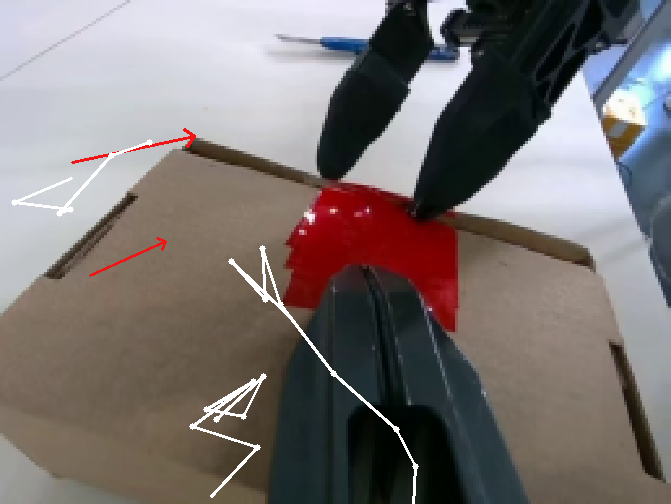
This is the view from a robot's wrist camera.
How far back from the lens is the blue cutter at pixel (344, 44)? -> 33.4 centimeters.
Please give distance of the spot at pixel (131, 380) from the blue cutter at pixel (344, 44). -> 32.3 centimeters.
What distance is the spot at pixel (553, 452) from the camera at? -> 8.6 centimeters.
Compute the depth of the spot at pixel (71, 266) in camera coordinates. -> 10.3 centimeters.
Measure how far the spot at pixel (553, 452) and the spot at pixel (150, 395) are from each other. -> 8.4 centimeters.
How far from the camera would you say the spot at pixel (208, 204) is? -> 12.5 centimeters.
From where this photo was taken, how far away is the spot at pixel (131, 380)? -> 8.2 centimeters.
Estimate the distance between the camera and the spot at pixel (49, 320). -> 9.1 centimeters.
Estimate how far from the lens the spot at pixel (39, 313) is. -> 9.2 centimeters.
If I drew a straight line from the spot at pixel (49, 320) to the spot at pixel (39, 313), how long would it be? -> 0.4 centimeters.
